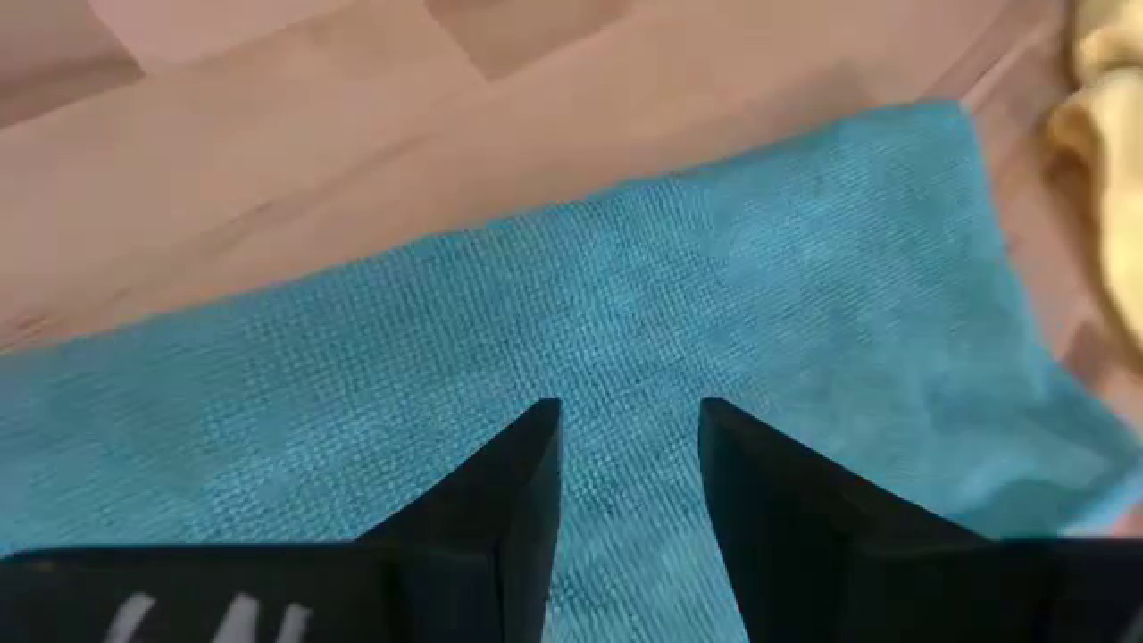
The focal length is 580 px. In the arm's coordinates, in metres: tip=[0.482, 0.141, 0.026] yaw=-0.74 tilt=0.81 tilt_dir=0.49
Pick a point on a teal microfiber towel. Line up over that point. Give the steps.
Teal microfiber towel: pixel (783, 279)
Going straight down, the gripper lands at: (577, 448)
Offset right in the picture ≈ 0.063 m
Offset up in the picture ≈ 0.052 m
Picture right, in the arm's axes = (cos(yaw), sin(yaw)) = (cos(-0.74), sin(-0.74)) = (0.738, -0.674)
Picture up, in the arm's axes = (-sin(yaw), cos(yaw)) = (0.674, 0.738)
Move = offset right * picture right + offset up * picture up = 0.063 * (0.738, -0.674) + 0.052 * (0.674, 0.738) = (0.082, -0.004) m
Goal = tip + move = (0.482, 0.141) + (0.082, -0.004) = (0.564, 0.137) m
Distance to move = sqrt(0.082^2 + (-0.004)^2) = 0.082 m
Lined up already (within 0.02 m)? 0.082 >= 0.02, so no
